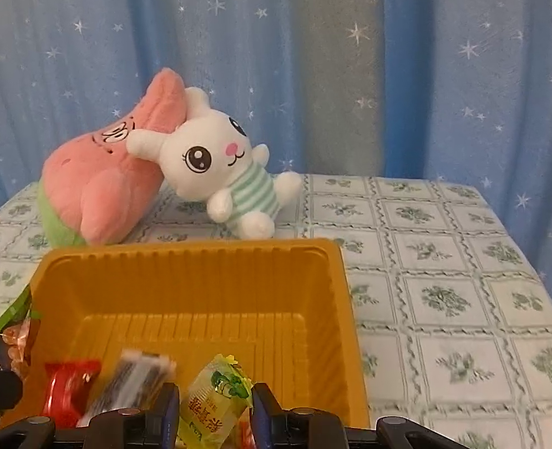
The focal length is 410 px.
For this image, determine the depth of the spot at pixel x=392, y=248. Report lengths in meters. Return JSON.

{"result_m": 0.469}

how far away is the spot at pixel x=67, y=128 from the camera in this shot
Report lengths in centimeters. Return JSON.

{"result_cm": 85.3}

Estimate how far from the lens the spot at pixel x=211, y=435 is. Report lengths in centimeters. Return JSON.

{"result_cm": 12.4}

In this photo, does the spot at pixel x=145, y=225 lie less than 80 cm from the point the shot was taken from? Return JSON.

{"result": true}

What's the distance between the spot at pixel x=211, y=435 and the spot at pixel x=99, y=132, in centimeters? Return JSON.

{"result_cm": 42.8}

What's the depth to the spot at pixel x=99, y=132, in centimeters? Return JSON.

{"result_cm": 46.1}

